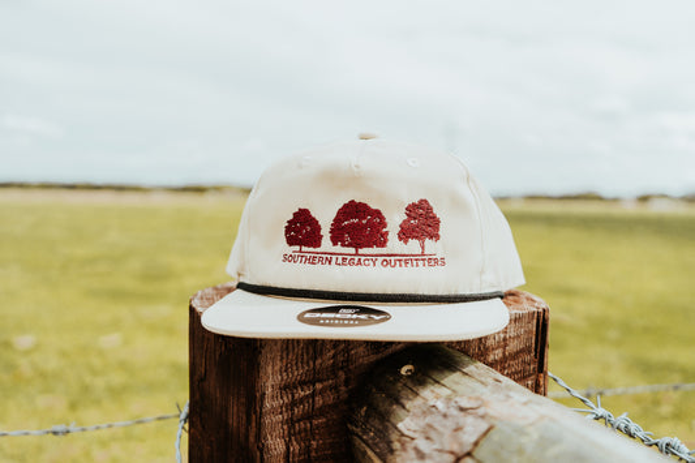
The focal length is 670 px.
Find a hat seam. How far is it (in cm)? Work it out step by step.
Position in the image: (367, 295)
Opposite edges: (236, 287), (500, 298)
Apparent size = sqrt((500 - 236)**2 + (298 - 287)**2) = 264 px
Actual size ~ 16.7 cm
Depth = focal length * actual size / apparent size = 670 * 16.7 / 264 = 42.4 cm
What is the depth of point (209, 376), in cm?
39.3
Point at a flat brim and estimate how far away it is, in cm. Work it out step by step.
Position in the image: (351, 318)
Opposite edges: (202, 316), (507, 321)
Apparent size = sqrt((507 - 202)**2 + (321 - 316)**2) = 305 px
Actual size ~ 17.3 cm
Depth = focal length * actual size / apparent size = 670 * 17.3 / 305 = 38.0 cm
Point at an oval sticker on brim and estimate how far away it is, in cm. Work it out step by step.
Position in the image: (343, 316)
Opposite edges: (297, 316), (390, 316)
Apparent size = 390 - 297 = 93 px
Actual size ~ 5.3 cm
Depth = focal length * actual size / apparent size = 670 * 5.3 / 93 = 38.2 cm
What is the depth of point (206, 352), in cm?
39.5
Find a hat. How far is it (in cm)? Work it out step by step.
Position in the image: (369, 251)
Opposite edges: (231, 258), (513, 240)
Apparent size = sqrt((513 - 231)**2 + (258 - 240)**2) = 283 px
Actual size ~ 18.1 cm
Depth = focal length * actual size / apparent size = 670 * 18.1 / 283 = 42.9 cm
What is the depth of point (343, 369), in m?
0.369
